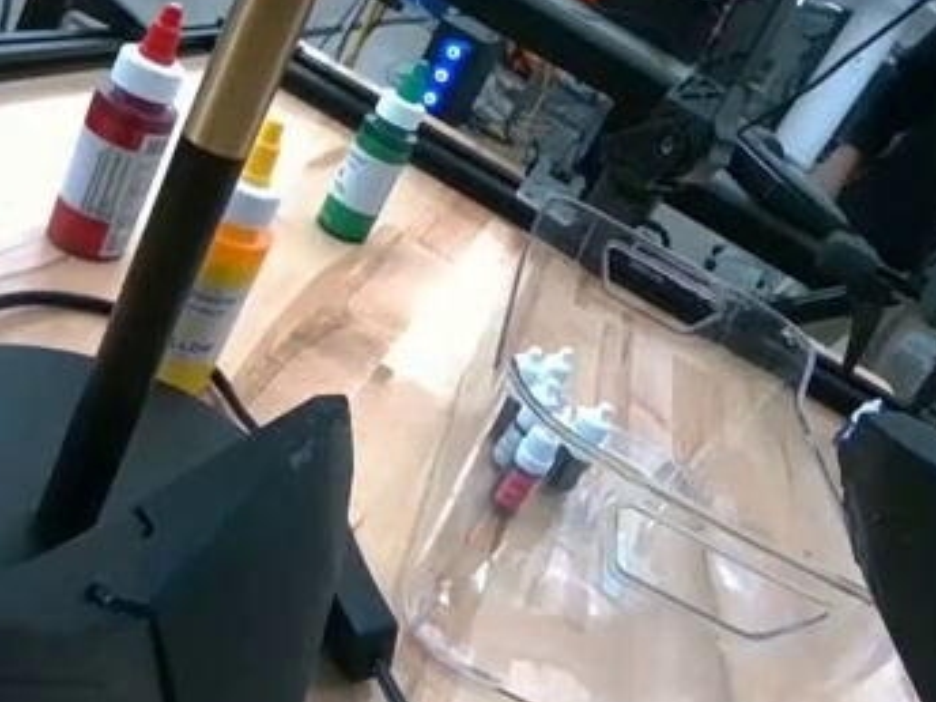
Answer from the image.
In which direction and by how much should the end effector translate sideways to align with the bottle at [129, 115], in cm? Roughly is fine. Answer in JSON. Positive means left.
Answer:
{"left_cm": 19}
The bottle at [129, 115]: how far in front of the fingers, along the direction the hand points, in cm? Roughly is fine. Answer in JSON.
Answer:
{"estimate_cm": 30}
